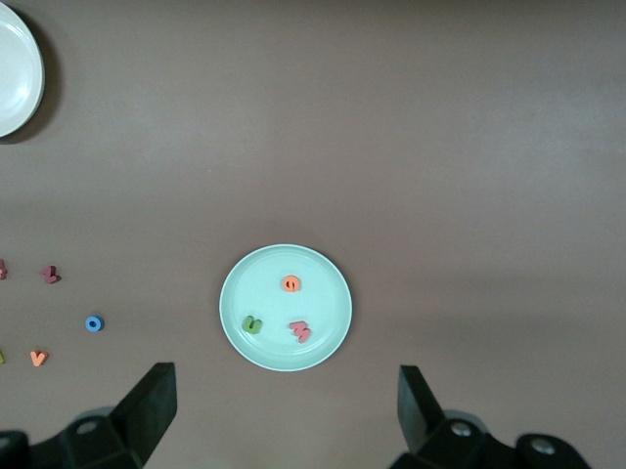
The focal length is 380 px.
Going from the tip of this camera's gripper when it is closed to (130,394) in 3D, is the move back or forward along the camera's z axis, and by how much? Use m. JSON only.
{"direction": "back", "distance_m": 0.040}

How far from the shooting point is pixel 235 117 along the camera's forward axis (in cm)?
55.4

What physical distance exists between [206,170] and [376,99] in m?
0.270

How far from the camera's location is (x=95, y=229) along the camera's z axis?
1.923 ft

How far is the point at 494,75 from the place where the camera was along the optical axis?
1.746ft

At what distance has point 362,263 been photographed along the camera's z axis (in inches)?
22.70

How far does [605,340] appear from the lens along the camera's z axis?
577 mm

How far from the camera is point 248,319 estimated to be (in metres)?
0.588

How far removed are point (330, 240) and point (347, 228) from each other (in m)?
0.033

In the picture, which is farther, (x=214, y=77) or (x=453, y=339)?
(x=453, y=339)

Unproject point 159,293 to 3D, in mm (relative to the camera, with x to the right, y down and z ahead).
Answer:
(-246, 91, 596)

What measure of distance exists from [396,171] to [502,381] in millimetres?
371

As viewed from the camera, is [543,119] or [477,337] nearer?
[543,119]

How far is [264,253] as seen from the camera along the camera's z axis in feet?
1.861

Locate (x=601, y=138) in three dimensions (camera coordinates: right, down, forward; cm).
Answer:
(41.0, -14.1, 53.8)

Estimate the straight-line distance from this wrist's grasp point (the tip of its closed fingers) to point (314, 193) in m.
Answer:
0.420

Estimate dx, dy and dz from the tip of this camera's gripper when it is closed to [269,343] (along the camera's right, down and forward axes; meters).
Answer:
(-0.061, 0.109, 0.431)

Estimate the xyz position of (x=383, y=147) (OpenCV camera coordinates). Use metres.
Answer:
(0.100, -0.130, 0.552)

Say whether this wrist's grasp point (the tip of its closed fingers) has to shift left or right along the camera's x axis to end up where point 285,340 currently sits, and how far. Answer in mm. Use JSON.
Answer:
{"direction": "left", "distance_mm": 37}

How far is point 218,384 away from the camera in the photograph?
61.4cm

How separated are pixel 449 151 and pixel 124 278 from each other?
0.534 meters

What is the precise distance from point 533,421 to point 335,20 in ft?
2.250

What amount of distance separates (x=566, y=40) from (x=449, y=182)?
0.249 meters

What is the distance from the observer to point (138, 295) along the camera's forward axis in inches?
23.55
